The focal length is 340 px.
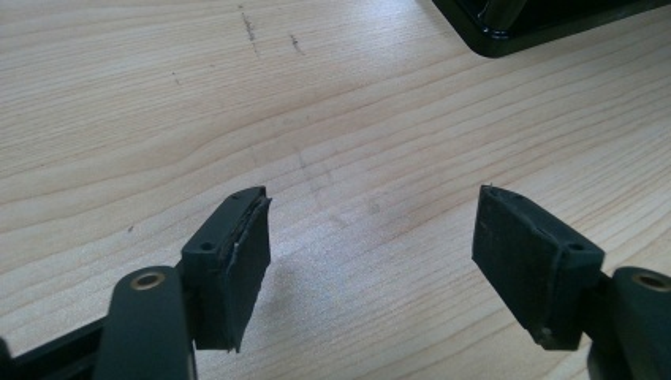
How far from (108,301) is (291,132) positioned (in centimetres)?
9.8

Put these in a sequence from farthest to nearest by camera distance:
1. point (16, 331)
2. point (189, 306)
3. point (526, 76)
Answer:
1. point (526, 76)
2. point (16, 331)
3. point (189, 306)

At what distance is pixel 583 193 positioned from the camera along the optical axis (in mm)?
153

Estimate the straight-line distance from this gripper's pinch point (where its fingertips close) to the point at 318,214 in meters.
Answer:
0.03

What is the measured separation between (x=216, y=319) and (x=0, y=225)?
0.13m

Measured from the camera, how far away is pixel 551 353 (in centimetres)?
12.3

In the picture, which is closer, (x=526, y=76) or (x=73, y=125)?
(x=73, y=125)

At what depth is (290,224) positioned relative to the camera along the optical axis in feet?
0.46

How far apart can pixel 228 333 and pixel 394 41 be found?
171 mm

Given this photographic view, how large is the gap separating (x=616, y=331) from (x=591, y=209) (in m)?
0.11

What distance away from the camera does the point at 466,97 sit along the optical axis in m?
0.17

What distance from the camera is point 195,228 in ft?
0.45

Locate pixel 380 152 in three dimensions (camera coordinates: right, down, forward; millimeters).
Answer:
(20, -17, 157)

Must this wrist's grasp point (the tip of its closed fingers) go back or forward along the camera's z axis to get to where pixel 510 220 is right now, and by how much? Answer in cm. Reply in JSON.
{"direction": "back", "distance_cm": 3.1}

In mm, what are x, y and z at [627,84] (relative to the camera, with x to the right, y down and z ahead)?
(157, -57, 183)

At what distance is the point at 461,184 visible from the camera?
152 millimetres

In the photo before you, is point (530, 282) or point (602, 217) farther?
point (602, 217)

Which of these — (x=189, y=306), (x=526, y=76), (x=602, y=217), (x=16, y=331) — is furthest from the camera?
(x=526, y=76)

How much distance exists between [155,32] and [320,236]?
0.470 feet

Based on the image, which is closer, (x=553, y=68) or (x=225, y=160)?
(x=225, y=160)

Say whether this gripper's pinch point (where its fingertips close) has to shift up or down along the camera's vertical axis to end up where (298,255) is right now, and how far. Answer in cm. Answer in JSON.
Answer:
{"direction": "down", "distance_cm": 1.8}

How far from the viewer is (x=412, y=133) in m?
0.16

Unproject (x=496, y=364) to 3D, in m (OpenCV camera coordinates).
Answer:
(0.057, 0.062, 0.121)

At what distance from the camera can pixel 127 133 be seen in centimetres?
15.4

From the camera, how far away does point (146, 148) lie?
5.97 inches

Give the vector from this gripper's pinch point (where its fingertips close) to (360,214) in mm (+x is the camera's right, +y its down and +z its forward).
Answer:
(1, 3, 30)

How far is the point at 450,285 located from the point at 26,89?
21.1cm
